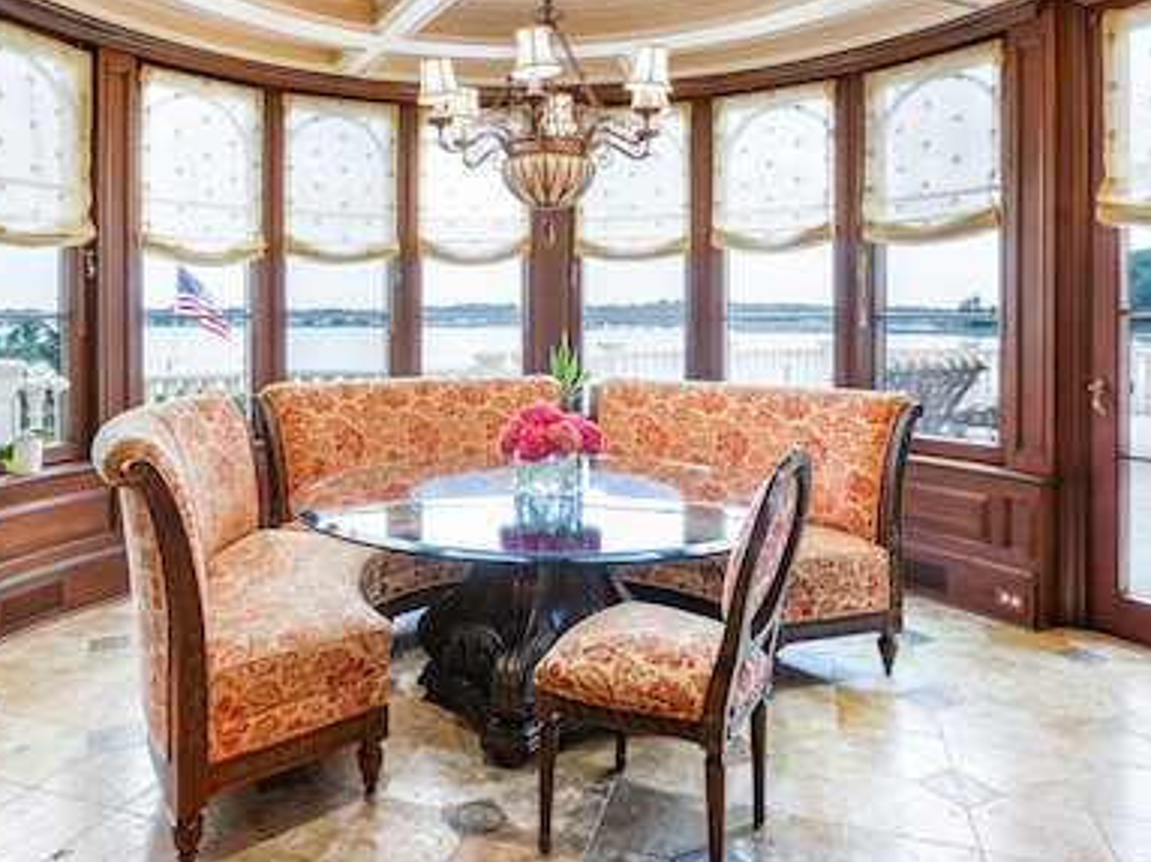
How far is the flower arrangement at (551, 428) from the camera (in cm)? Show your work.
Edge pixels: (498, 440), (602, 430)
Physical size ≈ 33.1 cm
Apparent size = sqrt((602 - 498)^2 + (440 - 430)^2) = 104 px
Focal length ≈ 870 px
Distance = focal length * physical size / apparent size = 870 * 33.1 / 104 = 276.9 cm
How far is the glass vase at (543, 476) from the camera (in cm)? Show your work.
Edge pixels: (513, 477), (582, 475)
Physical size ≈ 23.0 cm
Apparent size = sqrt((582 - 513)^2 + (477 - 475)^2) = 69 px
Distance = focal length * physical size / apparent size = 870 * 23.0 / 69 = 290.0 cm
